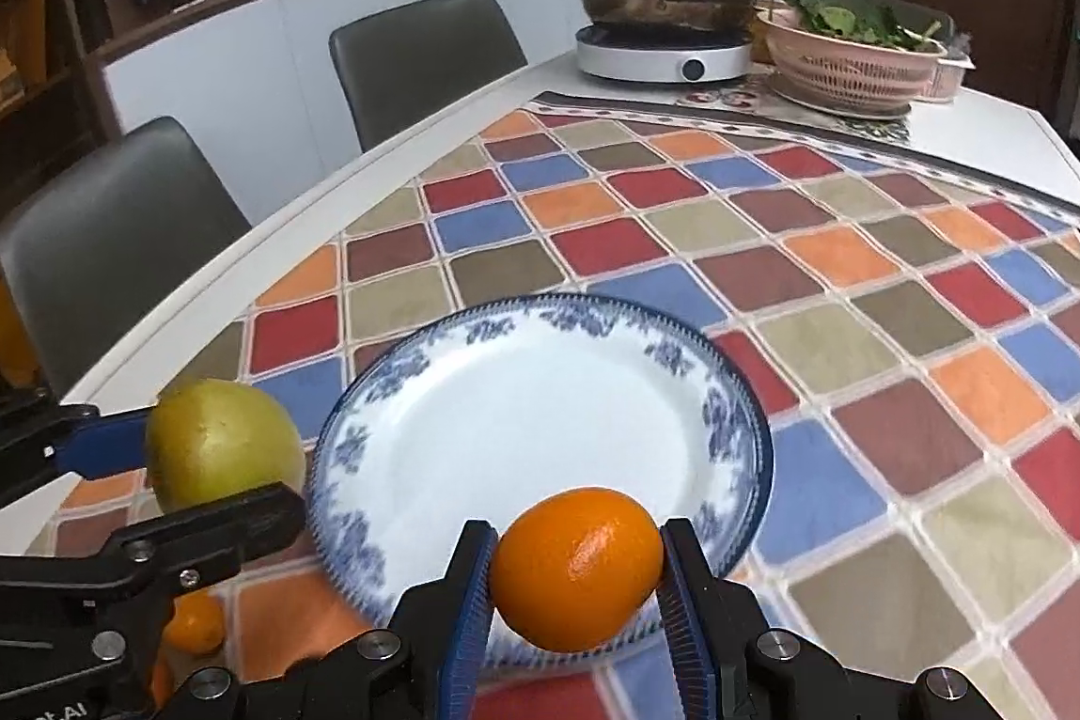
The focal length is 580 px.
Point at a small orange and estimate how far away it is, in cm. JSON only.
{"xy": [575, 566], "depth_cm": 9.7}
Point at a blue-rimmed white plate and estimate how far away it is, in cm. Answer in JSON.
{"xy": [518, 400], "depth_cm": 29.7}
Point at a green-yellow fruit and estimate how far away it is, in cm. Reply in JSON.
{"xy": [215, 439], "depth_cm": 12.3}
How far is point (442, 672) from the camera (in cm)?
6.8
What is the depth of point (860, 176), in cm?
48.0
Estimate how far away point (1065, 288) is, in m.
0.346
